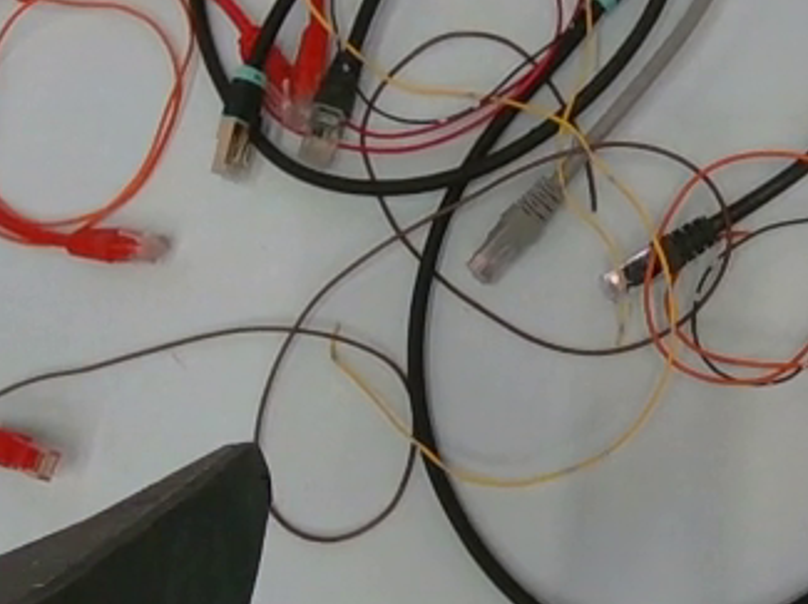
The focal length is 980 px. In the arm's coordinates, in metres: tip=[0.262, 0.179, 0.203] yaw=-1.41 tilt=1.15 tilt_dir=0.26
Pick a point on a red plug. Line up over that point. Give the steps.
Red plug: pixel (1, 446)
Spot straight below the gripper: (674, 545)
Gap right in the picture ≈ -0.252 m
Gap up in the picture ≈ 0.040 m
Picture right, in the arm's axes = (cos(yaw), sin(yaw)) = (cos(-1.41), sin(-1.41)) = (0.160, -0.987)
Picture up, in the arm's axes = (-sin(yaw), cos(yaw)) = (0.987, 0.160)
Move = gap right · picture right + gap up · picture up = -0.252 · (0.160, -0.987) + 0.040 · (0.987, 0.160) = (-0.001, 0.255) m
New position = tip + move = (0.262, 0.179) + (-0.001, 0.255) = (0.261, 0.434) m
Length of the move = √((-0.001)² + 0.255²) = 0.255 m
Lined up before moving (within 0.02 m)? 0.255 ≥ 0.02, so no
